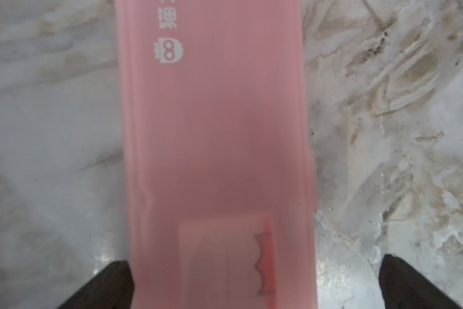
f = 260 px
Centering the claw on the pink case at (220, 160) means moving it one centimetre to the left and three centimetres up.
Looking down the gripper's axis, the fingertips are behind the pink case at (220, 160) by two centimetres.
